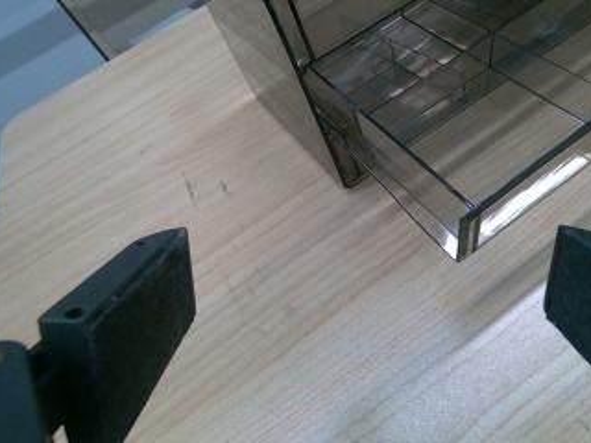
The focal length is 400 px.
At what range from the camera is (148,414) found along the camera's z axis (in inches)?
6.98

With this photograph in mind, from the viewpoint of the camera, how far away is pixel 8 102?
1191 millimetres

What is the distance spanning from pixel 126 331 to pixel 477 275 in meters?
0.137

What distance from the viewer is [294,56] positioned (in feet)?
0.513

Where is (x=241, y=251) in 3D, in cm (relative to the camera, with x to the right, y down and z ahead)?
(-2.8, 1.6, 21.4)

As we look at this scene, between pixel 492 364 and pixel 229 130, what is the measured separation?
0.730 feet

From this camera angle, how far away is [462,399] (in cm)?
13.6

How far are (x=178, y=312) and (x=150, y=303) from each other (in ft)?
0.045

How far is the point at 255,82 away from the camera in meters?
0.261

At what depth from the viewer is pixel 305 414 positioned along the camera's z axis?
0.153m

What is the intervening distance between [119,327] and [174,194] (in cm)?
20.6

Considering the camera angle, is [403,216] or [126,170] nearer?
[403,216]

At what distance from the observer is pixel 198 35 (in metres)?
0.410

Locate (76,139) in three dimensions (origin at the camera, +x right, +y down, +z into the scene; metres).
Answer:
(-0.192, -0.072, 0.364)

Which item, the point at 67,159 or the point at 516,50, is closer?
the point at 516,50

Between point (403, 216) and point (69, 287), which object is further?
point (69, 287)

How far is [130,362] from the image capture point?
72mm

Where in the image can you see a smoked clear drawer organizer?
(340, 111)
